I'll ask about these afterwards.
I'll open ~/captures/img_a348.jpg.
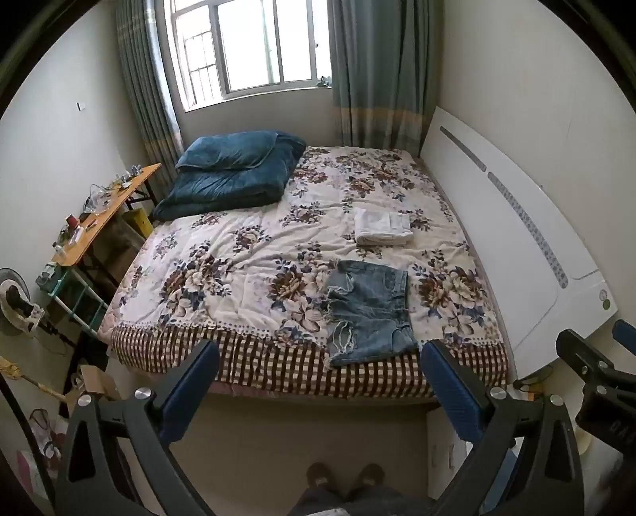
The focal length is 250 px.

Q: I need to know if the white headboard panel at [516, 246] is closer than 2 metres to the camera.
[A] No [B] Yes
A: [B] Yes
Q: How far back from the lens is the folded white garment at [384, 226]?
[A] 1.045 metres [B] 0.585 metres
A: [A] 1.045 metres
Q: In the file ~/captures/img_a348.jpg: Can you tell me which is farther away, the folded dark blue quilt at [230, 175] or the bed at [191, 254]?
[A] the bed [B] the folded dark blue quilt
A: [B] the folded dark blue quilt
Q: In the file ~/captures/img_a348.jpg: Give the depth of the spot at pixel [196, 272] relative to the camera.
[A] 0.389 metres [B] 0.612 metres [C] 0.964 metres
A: [C] 0.964 metres
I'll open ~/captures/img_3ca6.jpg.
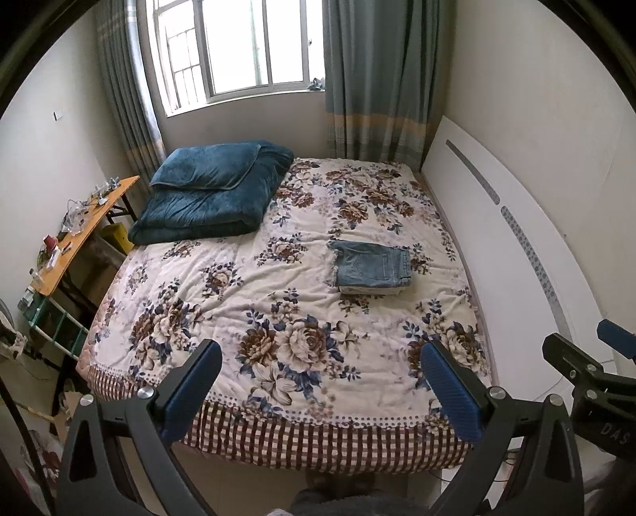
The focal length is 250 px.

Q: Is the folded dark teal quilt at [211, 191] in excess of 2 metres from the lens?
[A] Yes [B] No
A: [B] No
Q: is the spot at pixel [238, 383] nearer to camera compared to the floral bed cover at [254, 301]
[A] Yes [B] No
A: [A] Yes
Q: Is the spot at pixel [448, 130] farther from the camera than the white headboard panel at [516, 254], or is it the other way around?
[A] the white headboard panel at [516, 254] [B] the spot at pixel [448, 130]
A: [B] the spot at pixel [448, 130]
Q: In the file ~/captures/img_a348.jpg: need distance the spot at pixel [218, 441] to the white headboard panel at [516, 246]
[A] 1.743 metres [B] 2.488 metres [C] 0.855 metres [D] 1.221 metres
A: [A] 1.743 metres
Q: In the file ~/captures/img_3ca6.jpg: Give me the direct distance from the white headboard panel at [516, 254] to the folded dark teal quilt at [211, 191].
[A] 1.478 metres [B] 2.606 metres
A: [A] 1.478 metres
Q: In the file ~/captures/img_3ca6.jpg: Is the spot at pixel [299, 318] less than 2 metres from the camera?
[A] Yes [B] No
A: [A] Yes
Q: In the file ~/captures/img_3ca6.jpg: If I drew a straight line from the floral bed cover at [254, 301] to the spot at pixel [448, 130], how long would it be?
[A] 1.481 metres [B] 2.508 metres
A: [A] 1.481 metres
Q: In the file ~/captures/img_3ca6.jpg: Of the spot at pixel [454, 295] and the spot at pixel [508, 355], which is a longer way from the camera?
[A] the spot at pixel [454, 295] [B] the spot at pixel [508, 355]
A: [A] the spot at pixel [454, 295]
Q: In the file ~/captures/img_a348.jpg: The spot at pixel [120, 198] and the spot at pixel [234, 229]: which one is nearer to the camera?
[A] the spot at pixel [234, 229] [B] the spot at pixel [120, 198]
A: [A] the spot at pixel [234, 229]
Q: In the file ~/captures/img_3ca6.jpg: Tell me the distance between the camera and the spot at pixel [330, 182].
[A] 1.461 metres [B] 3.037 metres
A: [A] 1.461 metres
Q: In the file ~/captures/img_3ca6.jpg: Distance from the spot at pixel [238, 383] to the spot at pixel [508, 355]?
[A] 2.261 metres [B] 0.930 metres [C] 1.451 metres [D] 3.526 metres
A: [B] 0.930 metres
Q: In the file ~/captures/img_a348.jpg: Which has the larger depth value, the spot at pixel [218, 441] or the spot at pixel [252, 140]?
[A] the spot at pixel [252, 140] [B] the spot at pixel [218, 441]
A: [A] the spot at pixel [252, 140]
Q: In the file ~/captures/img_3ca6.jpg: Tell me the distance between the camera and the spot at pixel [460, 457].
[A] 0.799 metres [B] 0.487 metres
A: [B] 0.487 metres
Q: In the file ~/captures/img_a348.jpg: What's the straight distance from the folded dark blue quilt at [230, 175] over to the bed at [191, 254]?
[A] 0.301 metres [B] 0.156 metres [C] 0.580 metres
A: [C] 0.580 metres
